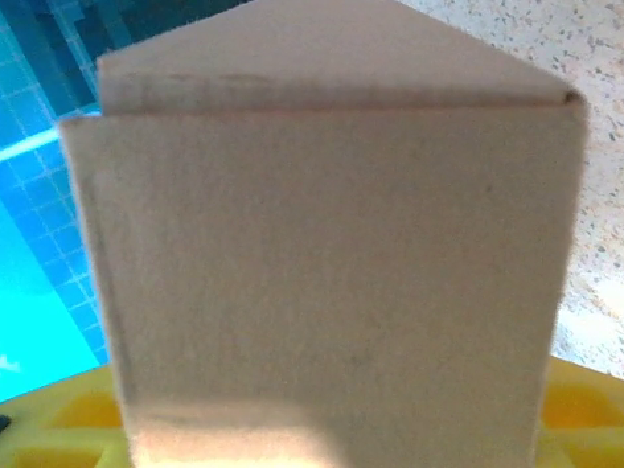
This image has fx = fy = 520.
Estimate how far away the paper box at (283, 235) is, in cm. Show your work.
Real span: about 4.2 cm
Edges: (84, 235), (569, 237)
Apparent span = sqrt((569 - 84)^2 + (237 - 235)^2) = 485 px
Depth = focal length * real span / apparent span = 520 * 4.2 / 485 = 4.5 cm
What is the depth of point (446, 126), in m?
0.041
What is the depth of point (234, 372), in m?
0.049
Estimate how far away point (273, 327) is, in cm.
4.7
